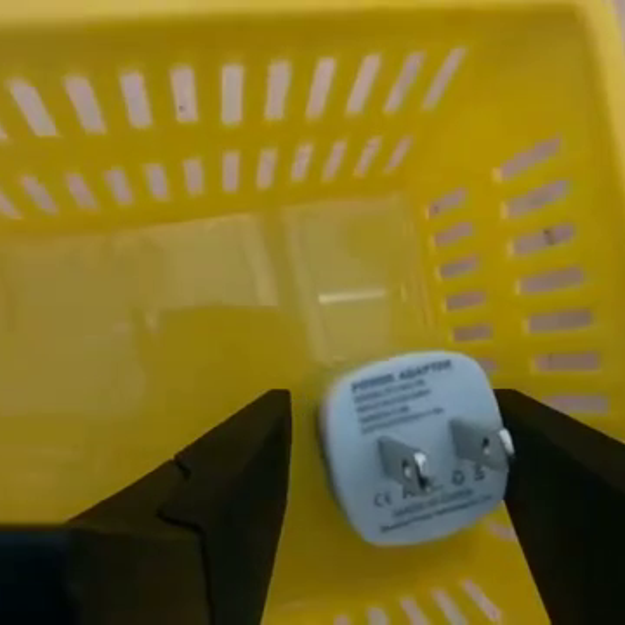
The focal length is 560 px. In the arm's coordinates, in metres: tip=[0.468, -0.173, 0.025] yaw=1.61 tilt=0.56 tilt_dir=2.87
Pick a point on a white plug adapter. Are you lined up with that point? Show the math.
White plug adapter: at (407, 441)
Going straight down, the gripper lands at: (391, 410)
Offset right in the image: about -0.006 m (as if seen from straight overhead; perspective puts the point's pixel right of the landing spot)
Offset up in the image: about -0.005 m
Image right, in the arm's axes = (cos(yaw), sin(yaw)) = (cos(1.61), sin(1.61)) = (-0.039, 0.999)
Image up, in the arm's axes = (-sin(yaw), cos(yaw)) = (-0.999, -0.039)
Move = offset right * image right + offset up * image up = -0.006 * (-0.039, 0.999) + (-0.005) * (-0.999, -0.039) = (0.005, -0.006) m
Goal = tip + move = (0.468, -0.173) + (0.005, -0.006) = (0.473, -0.179) m
Distance to move = sqrt(0.005^2 + (-0.006)^2) = 0.008 m
Lined up (within 0.02 m)? 0.008 < 0.02, so yes
